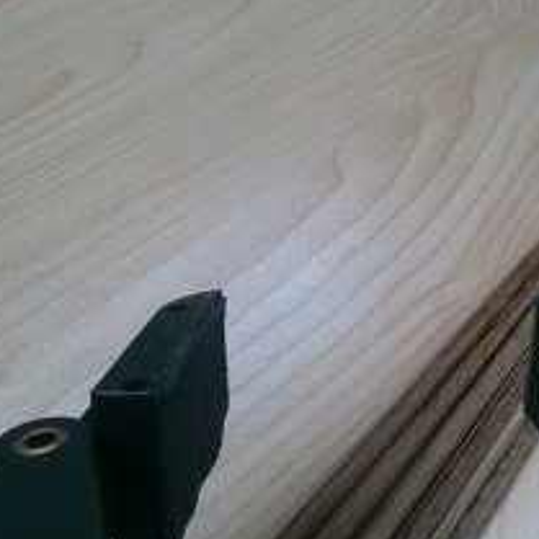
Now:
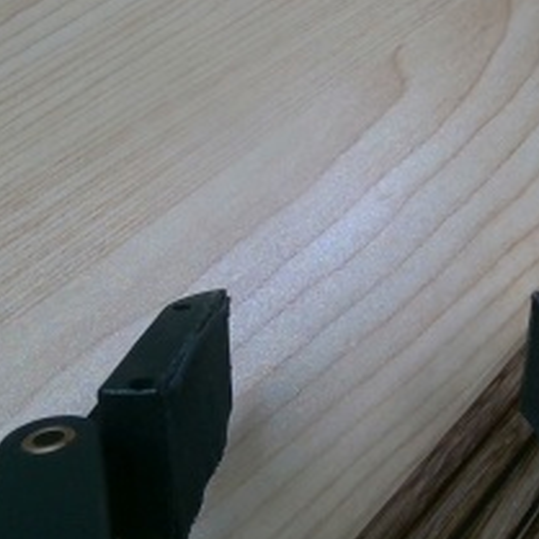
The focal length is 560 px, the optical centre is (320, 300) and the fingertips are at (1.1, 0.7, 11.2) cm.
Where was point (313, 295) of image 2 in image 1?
[271, 333]
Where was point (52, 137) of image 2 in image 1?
[64, 205]
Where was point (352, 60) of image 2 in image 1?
[301, 157]
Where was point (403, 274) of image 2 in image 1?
[339, 319]
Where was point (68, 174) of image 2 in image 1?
[77, 234]
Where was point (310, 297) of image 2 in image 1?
[269, 334]
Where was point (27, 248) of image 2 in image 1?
[44, 291]
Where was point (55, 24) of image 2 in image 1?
[65, 115]
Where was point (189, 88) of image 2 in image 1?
[174, 173]
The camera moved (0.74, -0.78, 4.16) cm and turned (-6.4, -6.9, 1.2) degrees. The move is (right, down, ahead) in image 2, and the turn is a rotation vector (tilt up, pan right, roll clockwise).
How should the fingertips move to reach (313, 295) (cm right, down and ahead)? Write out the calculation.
Match in image 1: (271, 333)
Lens distortion: small
Without the rotation = (271, 333) rotated by (6.4, 6.9, -1.2) degrees = (339, 271)
Parallax in x = 339 - 313 = 26 px
Pixels from centre = 339 - 320 = 19 px
Depth = (focal length × move right - pixels from centre × move ahead) / parallax = (560 × 0.74 - 19 × 4.16) / 26 = (414.4 - 79.04) / 26 = 335.36 / 26 = 12.9 cm
Right of the camera = (x - centre x) × depth / focal length = (313 - 320) × 12.9 / 560 = -0.2 cm
Down from the camera = (y - centre y) × depth / focal length = (295 - 300) × 12.9 / 560 = -0.1 cm
From the fingertips = (right, down, depth) - fingertips = (-0.2, -0.1, 12.9) - (1.1, 0.7, 11.2) = (-1.3, -0.8, 1.7) cm
Would closing now pinch that exact spot? no
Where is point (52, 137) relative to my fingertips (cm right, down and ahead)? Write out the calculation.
Match in image 1: (64, 205)
Lens distortion: small
Without the rotation = (64, 205) rotated by (6.4, 6.9, -1.2) degrees = (134, 150)
Parallax in x = 134 - 52 = 82 px
Pixels from centre = 134 - 320 = -186 px
Depth = (focal length × move right - pixels from centre × move ahead) / parallax = (560 × 0.74 - (-186) × 4.16) / 82 = (414.4 - (-773.76)) / 82 = 1188.16 / 82 = 14.5 cm
Right of the camera = (x - centre x) × depth / focal length = (52 - 320) × 14.5 / 560 = -6.9 cm
Down from the camera = (y - centre y) × depth / focal length = (137 - 300) × 14.5 / 560 = -4.2 cm
From the fingertips = (right, down, depth) - fingertips = (-6.9, -4.2, 14.5) - (1.1, 0.7, 11.2) = (-8.0, -4.9, 3.3) cm
Would closing now pinch that exact spot? no
